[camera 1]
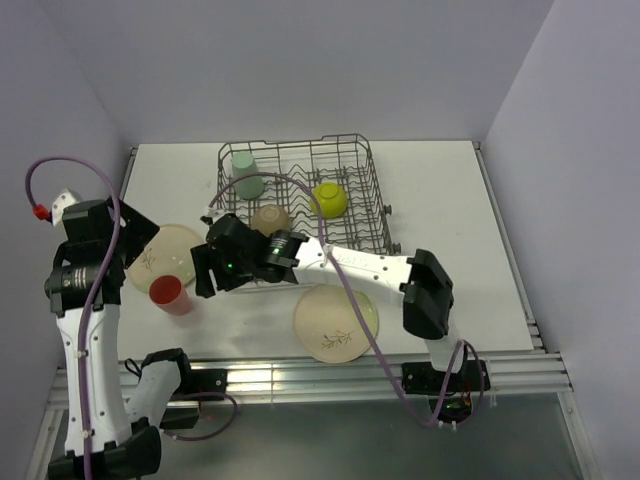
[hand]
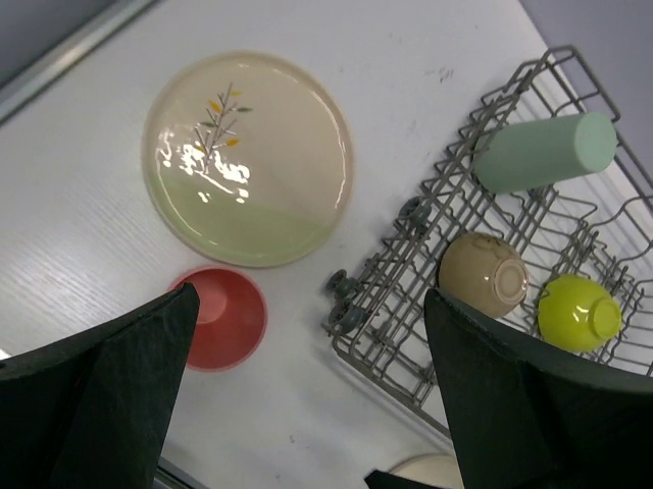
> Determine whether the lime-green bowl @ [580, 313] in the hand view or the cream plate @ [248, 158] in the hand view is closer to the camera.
The cream plate
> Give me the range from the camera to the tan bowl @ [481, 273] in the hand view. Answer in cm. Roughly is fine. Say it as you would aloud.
Forty-four centimetres
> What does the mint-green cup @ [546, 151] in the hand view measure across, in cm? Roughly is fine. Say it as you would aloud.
Seven centimetres
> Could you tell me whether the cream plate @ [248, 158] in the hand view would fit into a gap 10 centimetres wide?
No
